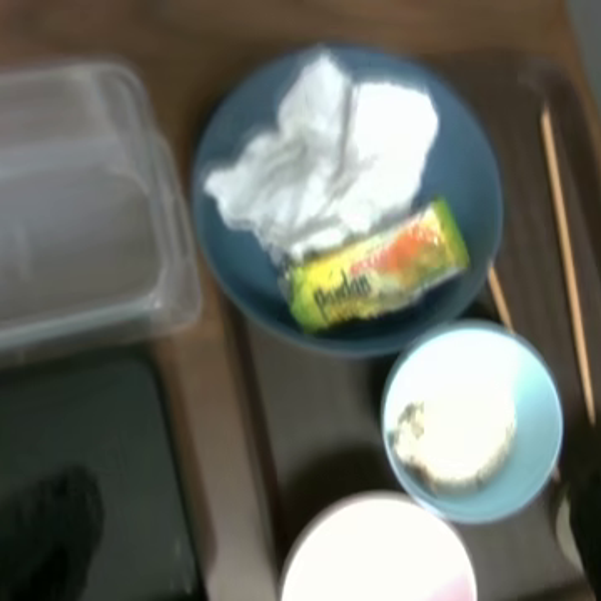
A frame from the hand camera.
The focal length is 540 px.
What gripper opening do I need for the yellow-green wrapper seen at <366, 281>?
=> It's about 52 mm across.
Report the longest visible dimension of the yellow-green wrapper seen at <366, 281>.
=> It measures roughly 131 mm.
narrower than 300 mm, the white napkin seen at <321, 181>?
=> yes
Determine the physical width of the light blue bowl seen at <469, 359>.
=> 116 mm wide.
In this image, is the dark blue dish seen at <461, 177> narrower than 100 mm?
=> no
